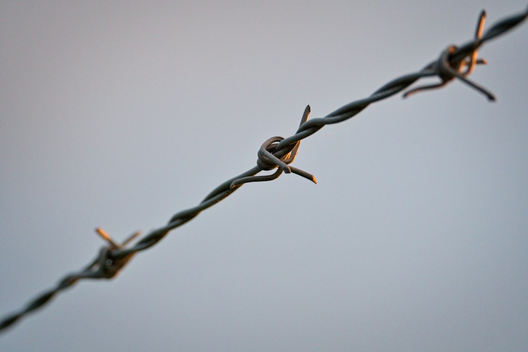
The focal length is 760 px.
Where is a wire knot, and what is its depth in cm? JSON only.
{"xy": [457, 65], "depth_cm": 24.7}
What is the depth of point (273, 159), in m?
0.287
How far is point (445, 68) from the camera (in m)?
0.243
